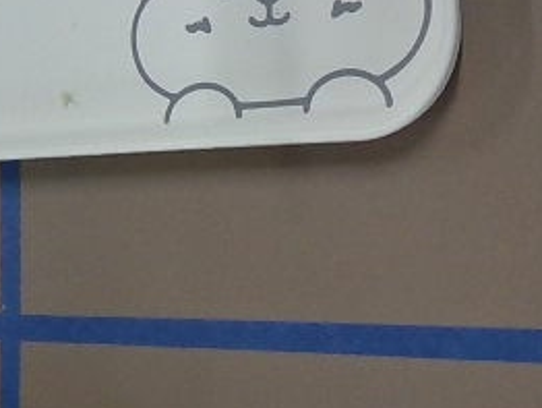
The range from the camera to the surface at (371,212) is 12.3 in.
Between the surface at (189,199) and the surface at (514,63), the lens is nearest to the surface at (514,63).
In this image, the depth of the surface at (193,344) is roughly 13.6 in.
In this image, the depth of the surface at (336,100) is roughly 12.4 in.
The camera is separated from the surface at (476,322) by 11.6 in.
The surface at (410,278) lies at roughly 12.0 in from the camera.
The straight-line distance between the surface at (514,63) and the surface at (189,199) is 5.0 in.
